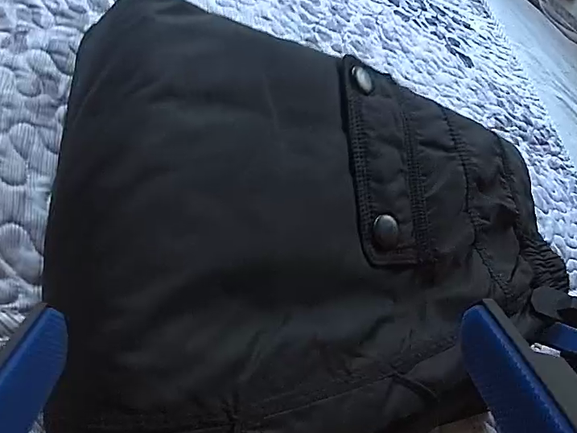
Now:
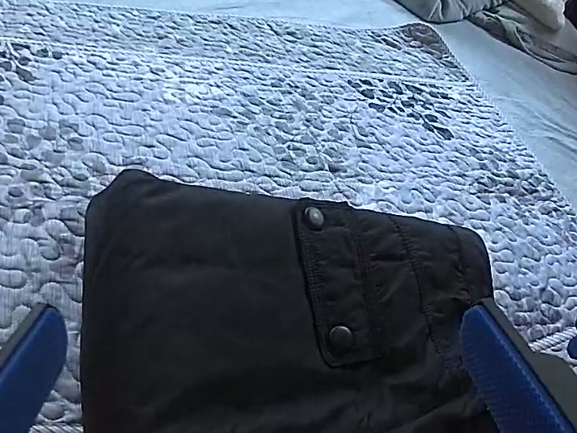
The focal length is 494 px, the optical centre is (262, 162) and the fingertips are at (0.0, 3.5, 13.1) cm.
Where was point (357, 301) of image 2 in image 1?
[404, 189]
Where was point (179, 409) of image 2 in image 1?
[182, 304]
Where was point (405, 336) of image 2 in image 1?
[450, 242]
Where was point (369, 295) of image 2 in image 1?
[416, 185]
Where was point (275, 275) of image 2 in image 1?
[317, 137]
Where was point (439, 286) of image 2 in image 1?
[485, 189]
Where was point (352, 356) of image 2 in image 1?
[395, 255]
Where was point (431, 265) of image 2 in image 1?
[478, 164]
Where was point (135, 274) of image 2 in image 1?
[138, 106]
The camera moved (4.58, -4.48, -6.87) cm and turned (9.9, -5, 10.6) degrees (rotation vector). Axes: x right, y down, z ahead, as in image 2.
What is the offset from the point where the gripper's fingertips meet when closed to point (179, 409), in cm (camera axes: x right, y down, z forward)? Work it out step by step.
Same point in image 1: (182, 304)
Lens distortion: too large to triangulate
Estimated depth ≈ 23.4 cm
Right of the camera ≈ -4.4 cm
Down from the camera ≈ 13.0 cm
Offset = (right, down, depth) − fingertips = (-4.4, 13.0, 23.4) − (0.0, 3.5, 13.1) = (-4.4, 9.5, 10.3) cm
Is that point where the fingertips would close? no
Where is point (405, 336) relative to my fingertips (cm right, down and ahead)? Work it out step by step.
Same point in image 1: (450, 242)
Lens distortion: large, but it mostly cancels out here
With the camera's turn undone = (450, 242) rotated by (-9.9, 5, -10.6) degrees = (531, 294)
Shift in x = 531 − 405 = 126 px
Pixels from centre = 531 − 262 = 269 px
Depth = (focal length × move right − pixels from centre × move ahead) / shift = (494 × 4.58 − 269 × (-6.87)) / 126 = (2262.52 − (-1848.03)) / 126 = 4110.55 / 126 = 32.6 cm
Right of the camera ≈ 10.2 cm
Down from the camera ≈ 12.4 cm
Offset = (right, down, depth) − fingertips = (10.2, 12.4, 32.6) − (0.0, 3.5, 13.1) = (10.2, 8.9, 19.5) cm
Is that point where the fingertips would close? no
